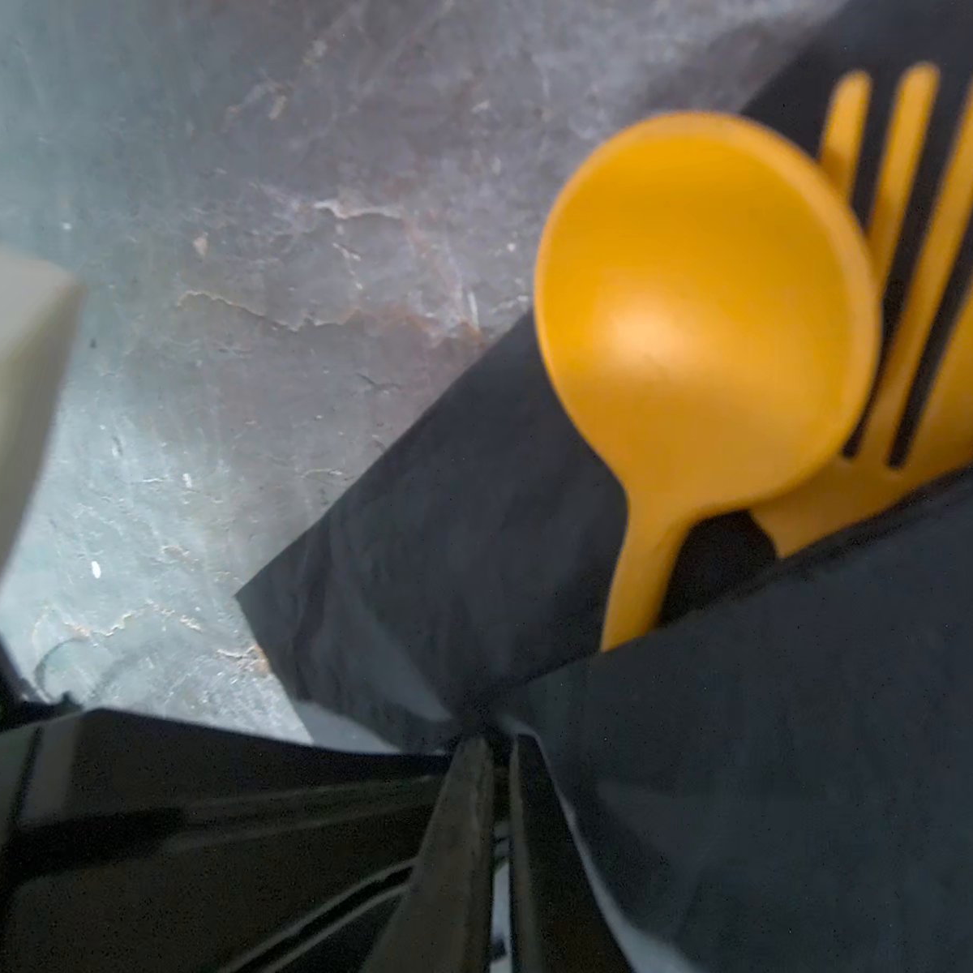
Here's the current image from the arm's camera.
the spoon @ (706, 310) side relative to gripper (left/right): Right
